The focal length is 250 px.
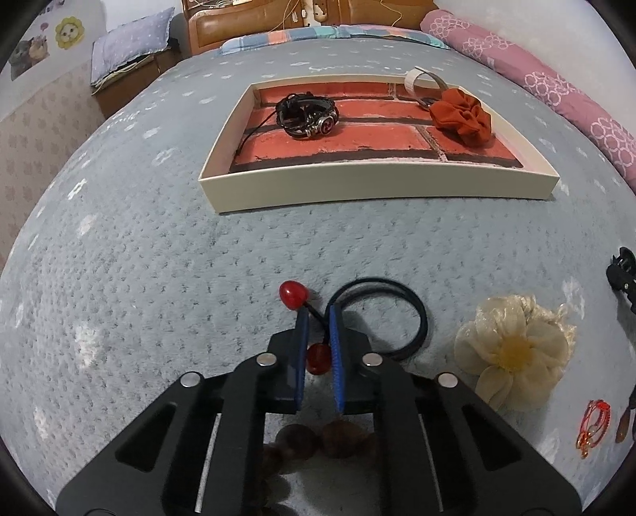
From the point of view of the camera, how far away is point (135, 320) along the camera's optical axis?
0.13m

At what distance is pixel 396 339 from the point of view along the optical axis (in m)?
0.12

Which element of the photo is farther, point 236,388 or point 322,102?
point 322,102

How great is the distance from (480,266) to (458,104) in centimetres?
20.9

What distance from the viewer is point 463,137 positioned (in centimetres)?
20.8

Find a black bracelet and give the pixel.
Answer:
(308, 114)

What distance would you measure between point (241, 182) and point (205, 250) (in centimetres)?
5.3

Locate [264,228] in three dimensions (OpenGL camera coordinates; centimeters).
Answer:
(-3.6, 1.7, -16.7)

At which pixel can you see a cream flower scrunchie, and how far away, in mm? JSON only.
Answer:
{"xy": [512, 349], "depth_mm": 87}

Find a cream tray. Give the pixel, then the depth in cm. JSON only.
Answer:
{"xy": [377, 186], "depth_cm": 16.3}

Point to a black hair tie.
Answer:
(413, 314)

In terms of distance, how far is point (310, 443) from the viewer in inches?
3.22

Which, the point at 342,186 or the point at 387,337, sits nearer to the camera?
the point at 387,337

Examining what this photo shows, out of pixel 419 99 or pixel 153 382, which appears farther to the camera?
pixel 419 99

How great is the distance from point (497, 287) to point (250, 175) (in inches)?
6.98

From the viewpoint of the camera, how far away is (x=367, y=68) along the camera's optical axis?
43.1 cm

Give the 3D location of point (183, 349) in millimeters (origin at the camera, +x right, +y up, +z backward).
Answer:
(-77, -55, -119)

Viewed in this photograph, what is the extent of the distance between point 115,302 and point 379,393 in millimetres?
183

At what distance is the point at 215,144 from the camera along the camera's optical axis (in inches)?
6.94

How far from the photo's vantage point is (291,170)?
148mm

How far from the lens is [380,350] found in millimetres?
116

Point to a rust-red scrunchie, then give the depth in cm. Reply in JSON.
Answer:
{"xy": [461, 114], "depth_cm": 19.8}

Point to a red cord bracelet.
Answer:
(591, 426)
